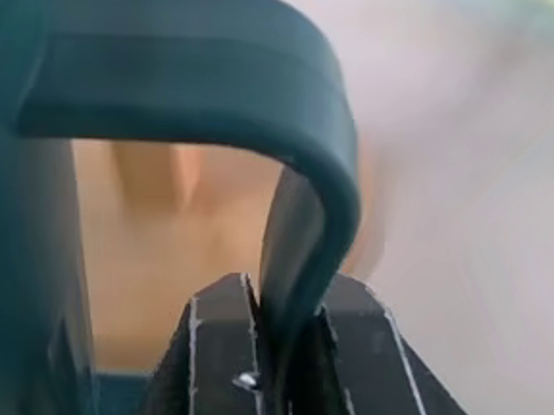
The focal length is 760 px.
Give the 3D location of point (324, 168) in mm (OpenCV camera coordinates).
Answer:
(4, -3, 66)

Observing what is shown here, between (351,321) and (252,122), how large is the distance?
0.079 feet

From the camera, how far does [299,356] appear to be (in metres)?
0.077

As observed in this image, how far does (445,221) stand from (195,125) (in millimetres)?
163

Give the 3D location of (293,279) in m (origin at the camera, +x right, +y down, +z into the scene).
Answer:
(0.001, 0.007, 0.075)

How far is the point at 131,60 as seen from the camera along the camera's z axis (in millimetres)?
65

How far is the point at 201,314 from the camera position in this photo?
7.6 cm

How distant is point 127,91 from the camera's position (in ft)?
0.207

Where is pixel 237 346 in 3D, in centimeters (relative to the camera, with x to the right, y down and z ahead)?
(-0.4, 1.3, 7.1)

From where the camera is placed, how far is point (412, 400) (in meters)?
0.068

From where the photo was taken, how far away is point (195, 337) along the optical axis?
0.072 metres

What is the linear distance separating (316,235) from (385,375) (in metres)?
0.014

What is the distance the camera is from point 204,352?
0.070m

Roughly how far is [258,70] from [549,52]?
0.761ft

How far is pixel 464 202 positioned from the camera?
0.223 meters

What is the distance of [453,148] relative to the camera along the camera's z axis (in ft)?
0.790

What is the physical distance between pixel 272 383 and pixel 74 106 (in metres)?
0.031
